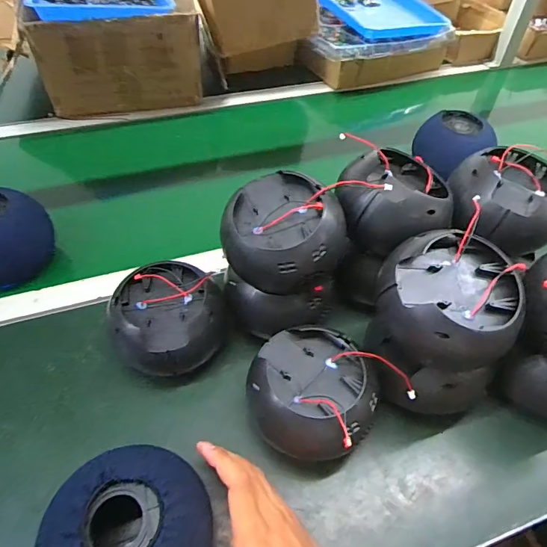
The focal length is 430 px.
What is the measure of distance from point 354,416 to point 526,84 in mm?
1214

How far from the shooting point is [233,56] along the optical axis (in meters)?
0.940

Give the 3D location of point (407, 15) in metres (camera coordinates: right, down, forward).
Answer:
(0.336, -0.647, 1.073)

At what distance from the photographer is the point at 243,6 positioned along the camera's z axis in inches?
35.03

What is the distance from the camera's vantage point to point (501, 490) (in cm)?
43.1

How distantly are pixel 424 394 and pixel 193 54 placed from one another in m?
0.791

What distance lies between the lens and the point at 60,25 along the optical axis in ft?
2.463

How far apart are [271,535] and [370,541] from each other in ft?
0.384

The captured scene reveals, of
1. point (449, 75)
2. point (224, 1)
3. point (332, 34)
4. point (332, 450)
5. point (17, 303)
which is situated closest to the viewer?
point (332, 450)

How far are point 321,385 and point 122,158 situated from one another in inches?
26.57

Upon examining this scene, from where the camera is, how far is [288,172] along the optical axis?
47.8 centimetres

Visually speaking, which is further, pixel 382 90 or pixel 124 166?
pixel 382 90

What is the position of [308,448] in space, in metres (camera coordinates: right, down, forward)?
(0.035, 0.173, 0.423)

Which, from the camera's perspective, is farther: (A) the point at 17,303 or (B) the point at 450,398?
(A) the point at 17,303

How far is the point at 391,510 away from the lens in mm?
417

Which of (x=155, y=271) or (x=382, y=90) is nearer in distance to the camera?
(x=155, y=271)

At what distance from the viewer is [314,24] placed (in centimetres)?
94.2

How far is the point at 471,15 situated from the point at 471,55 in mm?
219

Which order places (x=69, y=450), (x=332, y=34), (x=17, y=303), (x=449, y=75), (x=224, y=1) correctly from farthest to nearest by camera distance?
(x=449, y=75) > (x=332, y=34) > (x=224, y=1) > (x=17, y=303) > (x=69, y=450)

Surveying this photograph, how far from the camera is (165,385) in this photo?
1.653 ft

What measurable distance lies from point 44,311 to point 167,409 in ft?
0.716

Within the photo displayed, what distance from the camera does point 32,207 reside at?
59.1 cm

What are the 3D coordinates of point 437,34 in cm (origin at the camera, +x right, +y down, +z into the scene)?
(39.0, -57.0, 101.8)
